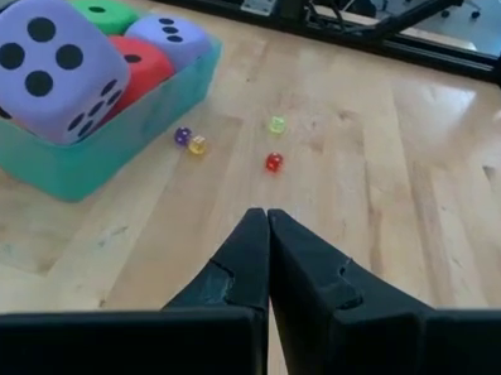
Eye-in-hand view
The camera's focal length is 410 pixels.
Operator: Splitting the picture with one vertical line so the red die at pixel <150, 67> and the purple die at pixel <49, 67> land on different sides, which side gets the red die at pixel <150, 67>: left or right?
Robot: Right.
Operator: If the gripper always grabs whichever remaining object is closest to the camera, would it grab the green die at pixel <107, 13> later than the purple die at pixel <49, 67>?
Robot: Yes.
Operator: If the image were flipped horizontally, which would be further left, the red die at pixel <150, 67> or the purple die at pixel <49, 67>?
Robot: The red die.
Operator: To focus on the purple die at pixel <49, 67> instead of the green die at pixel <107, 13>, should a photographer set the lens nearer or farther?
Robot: Nearer.
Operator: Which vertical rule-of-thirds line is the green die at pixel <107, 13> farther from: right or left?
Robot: Right.
